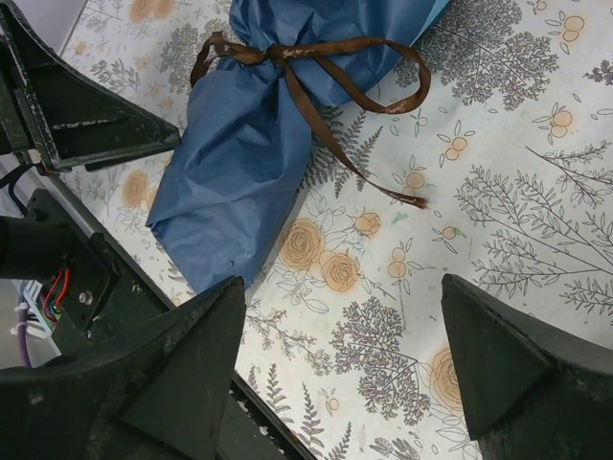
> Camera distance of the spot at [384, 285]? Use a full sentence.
By my estimate, the spot at [384, 285] is 27.4cm from the camera.
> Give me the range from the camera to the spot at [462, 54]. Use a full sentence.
In camera coordinates, the spot at [462, 54] has a depth of 27.0cm.
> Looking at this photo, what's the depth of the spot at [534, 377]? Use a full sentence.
The distance from the camera to the spot at [534, 377] is 7.3cm.
